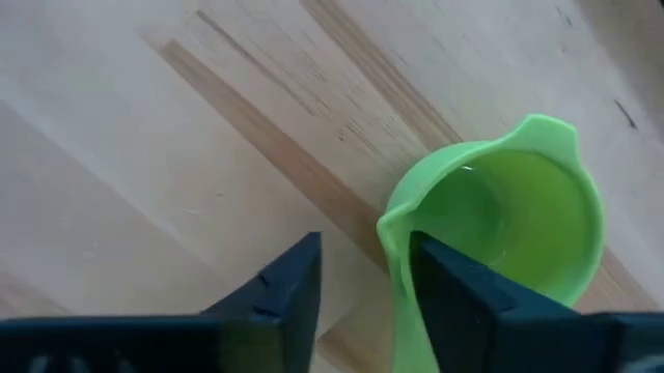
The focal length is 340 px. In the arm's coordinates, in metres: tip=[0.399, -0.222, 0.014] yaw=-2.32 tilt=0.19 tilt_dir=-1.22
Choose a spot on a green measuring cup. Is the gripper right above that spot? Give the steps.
Green measuring cup: at (499, 196)
Where the gripper would land: (361, 226)
Offset right in the image ≈ 0.050 m
Offset up in the image ≈ 0.012 m
Image right, in the arm's axes = (cos(yaw), sin(yaw)) = (cos(-2.32), sin(-2.32)) = (-0.681, -0.732)
Image up, in the arm's axes = (-sin(yaw), cos(yaw)) = (0.732, -0.681)
Move = offset right × image right + offset up × image up = 0.050 × (-0.681, -0.732) + 0.012 × (0.732, -0.681) = (-0.025, -0.045) m
Goal = tip + move = (0.399, -0.222) + (-0.025, -0.045) = (0.374, -0.267) m
Length of the move = √((-0.025)² + (-0.045)²) = 0.051 m
Lined up (within 0.02 m)? 0.051 ≥ 0.02, so no
